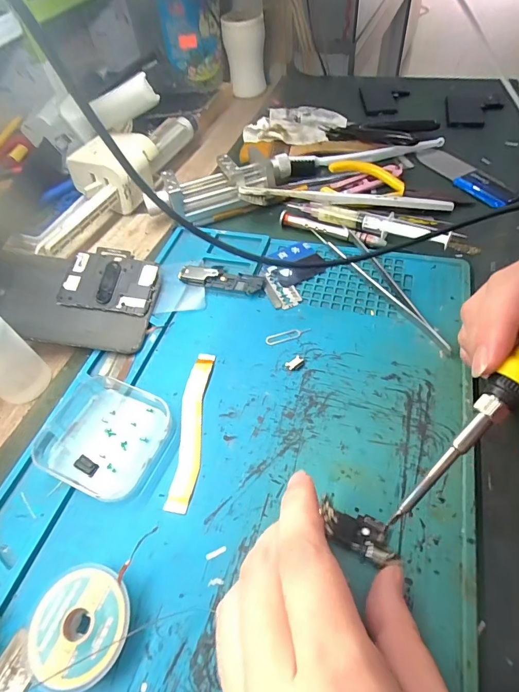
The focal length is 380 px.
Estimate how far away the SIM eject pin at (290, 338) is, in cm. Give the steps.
Edges: (265, 342), (309, 330)
Actual span across the view ≈ 3.2 cm
Span in pixels = √((309 - 265)² + (342 - 330)²) = 46 px
Depth = focal length · actual span / span in pixels = 380 · 3.2 / 46 = 26.4 cm
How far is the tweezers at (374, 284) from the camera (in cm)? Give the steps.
Edges: (313, 229), (450, 354)
Actual span across the view ≈ 13.9 cm
Span in pixels = √((450 - 313)² + (354 - 229)²) = 185 px
Depth = focal length · actual span / span in pixels = 380 · 13.9 / 185 = 28.6 cm
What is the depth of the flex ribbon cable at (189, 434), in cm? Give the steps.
Edges: (204, 353), (176, 514)
Actual span across the view ≈ 9.9 cm
Span in pixels = √((204 - 176)² + (514 - 353)²) = 163 px
Depth = focal length · actual span / span in pixels = 380 · 9.9 / 163 = 23.1 cm
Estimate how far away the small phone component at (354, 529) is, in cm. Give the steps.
Edges: (320, 513), (398, 556)
Actual span across the view ≈ 4.3 cm
Span in pixels = √((398 - 320)² + (556 - 513)²) = 89 px
Depth = focal length · actual span / span in pixels = 380 · 4.3 / 89 = 18.4 cm
